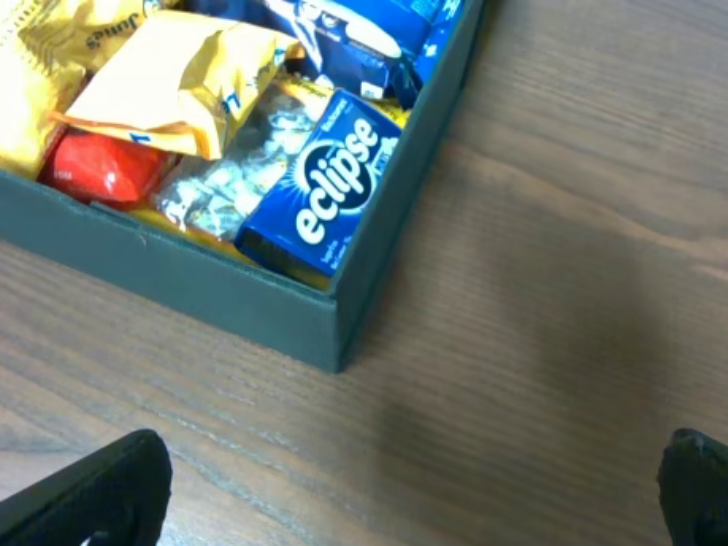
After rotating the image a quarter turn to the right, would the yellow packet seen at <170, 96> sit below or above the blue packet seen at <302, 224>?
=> above
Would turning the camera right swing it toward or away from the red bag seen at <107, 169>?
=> away from
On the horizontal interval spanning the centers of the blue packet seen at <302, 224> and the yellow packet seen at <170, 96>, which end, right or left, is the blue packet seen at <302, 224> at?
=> right
